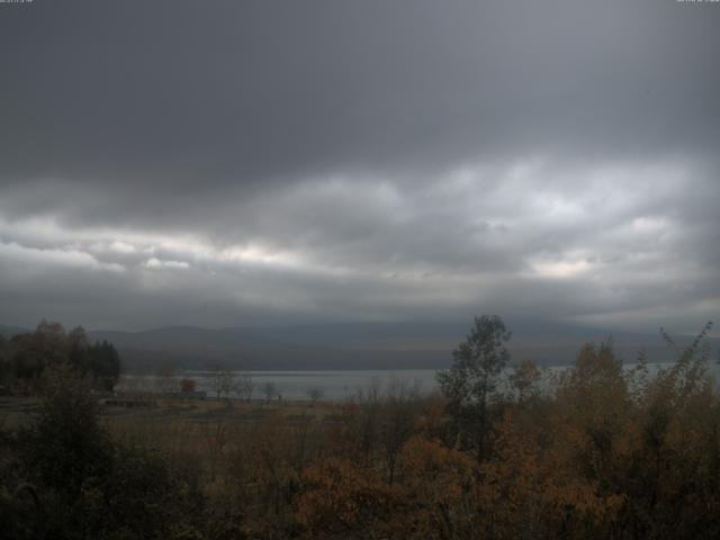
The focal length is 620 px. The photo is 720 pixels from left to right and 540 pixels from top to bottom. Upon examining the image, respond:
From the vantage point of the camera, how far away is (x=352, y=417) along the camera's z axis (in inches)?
1073

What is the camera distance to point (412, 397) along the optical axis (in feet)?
104

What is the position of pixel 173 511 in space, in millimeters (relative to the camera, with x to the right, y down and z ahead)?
(-4703, 6096, 15688)

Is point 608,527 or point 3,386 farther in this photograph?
point 3,386

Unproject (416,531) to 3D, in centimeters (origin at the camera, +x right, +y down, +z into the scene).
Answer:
(125, 577, 1371)

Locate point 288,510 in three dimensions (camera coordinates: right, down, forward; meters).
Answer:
(-2.21, 7.44, 19.23)

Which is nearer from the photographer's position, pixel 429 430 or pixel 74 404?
pixel 74 404

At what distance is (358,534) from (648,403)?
7.32m

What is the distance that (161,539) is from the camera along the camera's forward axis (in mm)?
14320

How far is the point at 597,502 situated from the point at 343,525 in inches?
250

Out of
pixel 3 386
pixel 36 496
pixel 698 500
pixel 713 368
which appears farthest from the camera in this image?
pixel 3 386

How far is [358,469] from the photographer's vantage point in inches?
658

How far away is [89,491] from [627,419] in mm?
11949

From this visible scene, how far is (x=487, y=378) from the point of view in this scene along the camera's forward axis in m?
26.5

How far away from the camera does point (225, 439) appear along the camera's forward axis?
24469 mm

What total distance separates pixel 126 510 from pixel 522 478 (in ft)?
29.4

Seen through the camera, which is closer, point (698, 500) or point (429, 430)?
point (698, 500)

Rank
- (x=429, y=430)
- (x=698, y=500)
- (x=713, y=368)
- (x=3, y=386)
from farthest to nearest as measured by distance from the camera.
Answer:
1. (x=3, y=386)
2. (x=429, y=430)
3. (x=713, y=368)
4. (x=698, y=500)

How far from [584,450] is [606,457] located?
17.7 inches

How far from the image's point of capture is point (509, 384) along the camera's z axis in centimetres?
2775

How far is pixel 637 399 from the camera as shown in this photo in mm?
14477

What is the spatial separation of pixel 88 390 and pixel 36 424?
1.46 metres

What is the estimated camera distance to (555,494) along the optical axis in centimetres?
1162
